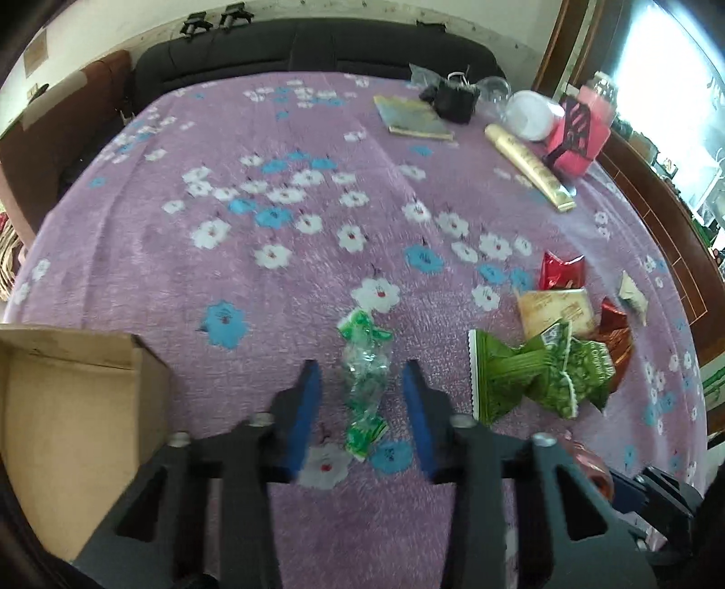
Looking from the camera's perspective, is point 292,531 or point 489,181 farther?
point 489,181

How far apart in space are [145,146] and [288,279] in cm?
27.8

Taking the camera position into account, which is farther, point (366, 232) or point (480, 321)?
point (366, 232)

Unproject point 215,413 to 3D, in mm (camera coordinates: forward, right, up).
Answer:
(111, -68, -54)

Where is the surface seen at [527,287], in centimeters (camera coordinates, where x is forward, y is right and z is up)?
(17.3, 11.8, 0.8)

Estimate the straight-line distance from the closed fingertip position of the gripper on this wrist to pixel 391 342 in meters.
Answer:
0.022

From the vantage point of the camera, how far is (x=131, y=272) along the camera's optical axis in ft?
0.453

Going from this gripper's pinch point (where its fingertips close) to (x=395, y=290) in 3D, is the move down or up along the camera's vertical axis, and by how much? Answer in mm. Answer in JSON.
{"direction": "up", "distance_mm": 40}

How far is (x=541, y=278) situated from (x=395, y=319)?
0.378 ft

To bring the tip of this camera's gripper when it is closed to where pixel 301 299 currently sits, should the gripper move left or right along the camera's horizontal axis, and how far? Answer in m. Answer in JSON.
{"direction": "left", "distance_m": 0.031}

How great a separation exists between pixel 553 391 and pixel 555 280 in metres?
0.095

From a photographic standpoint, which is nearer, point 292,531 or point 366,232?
point 292,531

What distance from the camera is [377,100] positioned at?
29.8cm

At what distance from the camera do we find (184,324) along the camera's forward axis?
0.130 meters

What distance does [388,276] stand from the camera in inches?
6.32

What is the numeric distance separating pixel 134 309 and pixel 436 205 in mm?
220

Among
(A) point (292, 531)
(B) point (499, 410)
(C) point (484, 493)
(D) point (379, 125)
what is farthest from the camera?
(D) point (379, 125)

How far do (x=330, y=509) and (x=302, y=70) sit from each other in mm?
1292

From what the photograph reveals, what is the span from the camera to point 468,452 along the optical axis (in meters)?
0.062

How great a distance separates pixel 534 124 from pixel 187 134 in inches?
18.37

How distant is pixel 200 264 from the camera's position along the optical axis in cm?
14.8

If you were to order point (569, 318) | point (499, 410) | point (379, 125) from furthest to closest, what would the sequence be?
point (379, 125) > point (569, 318) > point (499, 410)

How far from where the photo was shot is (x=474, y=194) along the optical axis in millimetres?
217

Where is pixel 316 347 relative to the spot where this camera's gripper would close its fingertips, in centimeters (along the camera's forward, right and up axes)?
(0.4, -2.1, 1.1)

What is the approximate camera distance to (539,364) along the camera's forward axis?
10.5 cm

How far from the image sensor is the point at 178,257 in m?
0.149

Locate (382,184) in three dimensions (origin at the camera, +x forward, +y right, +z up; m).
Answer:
(0.203, 0.017, 0.088)
